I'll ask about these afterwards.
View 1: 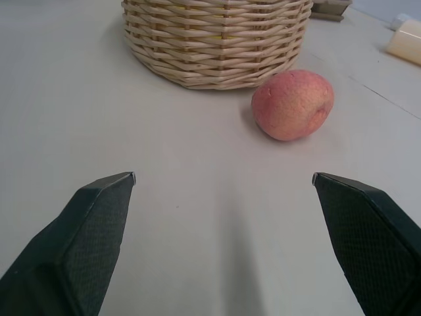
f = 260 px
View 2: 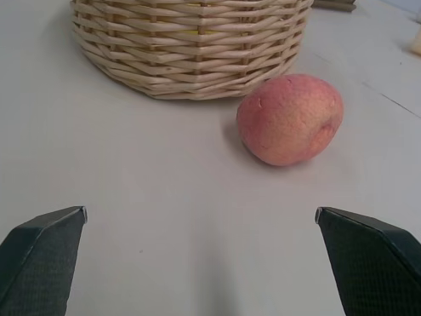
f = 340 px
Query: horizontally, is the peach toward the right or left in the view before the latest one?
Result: right
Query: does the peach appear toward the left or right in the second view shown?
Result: right
